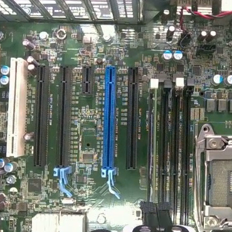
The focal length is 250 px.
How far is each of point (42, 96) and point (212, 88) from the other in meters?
0.154

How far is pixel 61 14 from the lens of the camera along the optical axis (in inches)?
8.73

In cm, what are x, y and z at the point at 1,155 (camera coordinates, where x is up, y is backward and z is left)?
(-3.5, -23.1, 10.1)

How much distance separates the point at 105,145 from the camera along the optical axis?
21.9 centimetres

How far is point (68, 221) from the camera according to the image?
0.219 metres

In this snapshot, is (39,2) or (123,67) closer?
(39,2)

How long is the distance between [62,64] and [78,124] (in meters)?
0.056

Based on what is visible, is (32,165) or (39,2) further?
(32,165)

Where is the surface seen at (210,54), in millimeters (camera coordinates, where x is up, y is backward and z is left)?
(57, -221, -87)

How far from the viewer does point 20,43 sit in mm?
239

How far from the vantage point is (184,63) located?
0.223 metres

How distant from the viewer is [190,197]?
0.707ft

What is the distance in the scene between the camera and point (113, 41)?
0.756 feet

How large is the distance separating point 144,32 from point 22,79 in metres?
0.117

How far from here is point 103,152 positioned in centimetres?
21.9

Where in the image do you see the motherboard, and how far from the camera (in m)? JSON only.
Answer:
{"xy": [131, 194], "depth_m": 0.222}

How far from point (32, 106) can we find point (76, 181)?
0.079 metres
